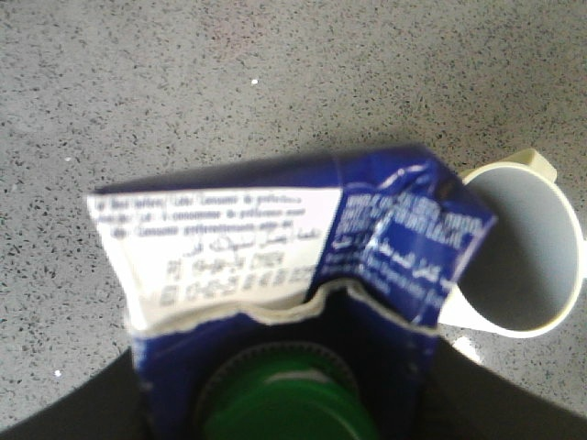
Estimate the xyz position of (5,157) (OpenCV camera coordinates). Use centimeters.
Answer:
(-16.1, -2.4, 25.3)

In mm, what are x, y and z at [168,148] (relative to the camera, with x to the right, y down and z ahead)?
(-78, -32, 281)

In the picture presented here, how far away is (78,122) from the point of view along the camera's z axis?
267 millimetres

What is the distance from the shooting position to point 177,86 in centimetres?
28.9

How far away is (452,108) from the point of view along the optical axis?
351 mm

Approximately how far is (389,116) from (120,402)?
298 millimetres

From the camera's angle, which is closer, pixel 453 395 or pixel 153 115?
pixel 453 395

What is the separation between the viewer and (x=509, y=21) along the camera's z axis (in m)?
0.381

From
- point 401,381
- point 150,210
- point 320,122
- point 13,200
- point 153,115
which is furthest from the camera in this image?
point 320,122

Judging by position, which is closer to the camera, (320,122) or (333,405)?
(333,405)

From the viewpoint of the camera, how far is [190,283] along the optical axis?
67 millimetres

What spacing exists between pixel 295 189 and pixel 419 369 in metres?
0.040

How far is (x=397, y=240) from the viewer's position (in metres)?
0.076

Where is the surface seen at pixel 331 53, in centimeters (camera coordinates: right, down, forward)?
(2.8, -10.7, 33.1)

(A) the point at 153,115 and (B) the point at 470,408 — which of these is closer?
(B) the point at 470,408

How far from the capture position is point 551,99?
37.7cm

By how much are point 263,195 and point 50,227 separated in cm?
23.1

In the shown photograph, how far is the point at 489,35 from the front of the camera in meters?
0.373

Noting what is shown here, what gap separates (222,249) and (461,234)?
0.120 feet

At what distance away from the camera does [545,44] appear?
15.21 inches

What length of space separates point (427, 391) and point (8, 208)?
0.818 ft

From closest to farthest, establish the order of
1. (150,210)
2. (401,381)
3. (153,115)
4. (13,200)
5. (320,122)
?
(150,210) → (401,381) → (13,200) → (153,115) → (320,122)

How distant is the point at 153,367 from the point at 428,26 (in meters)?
0.356
